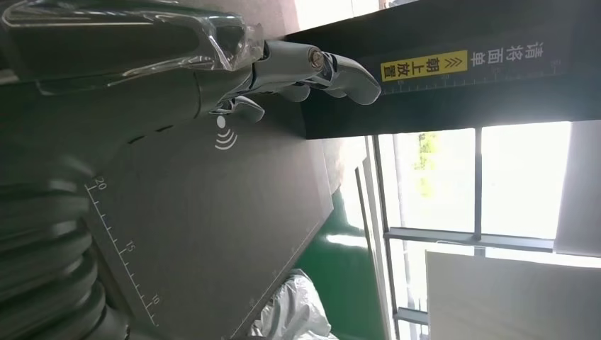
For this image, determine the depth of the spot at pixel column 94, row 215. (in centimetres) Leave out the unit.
19.4

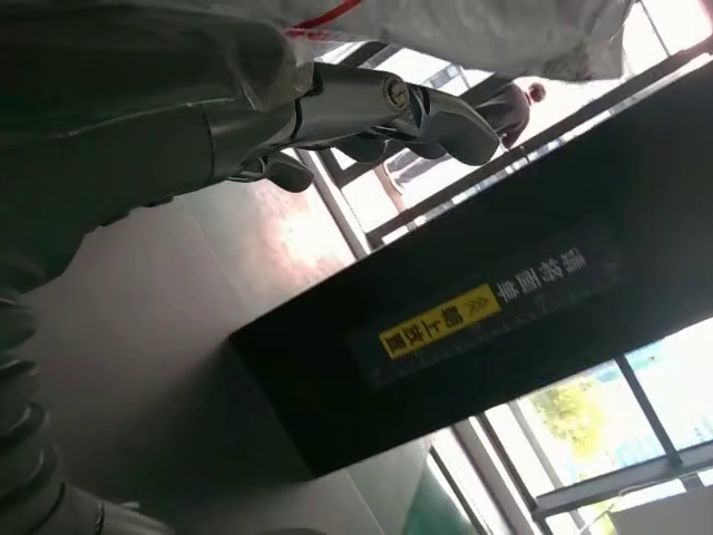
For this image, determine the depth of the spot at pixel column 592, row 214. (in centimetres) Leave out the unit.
32.1

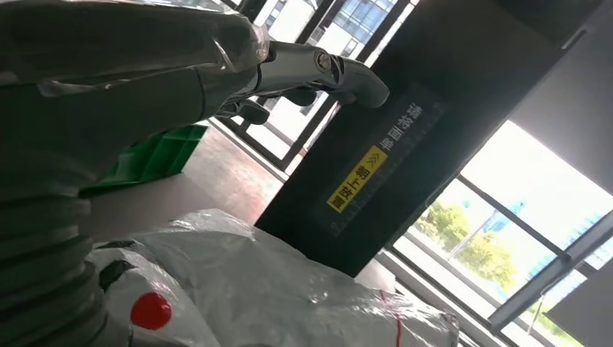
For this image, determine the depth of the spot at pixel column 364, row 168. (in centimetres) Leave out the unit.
39.1

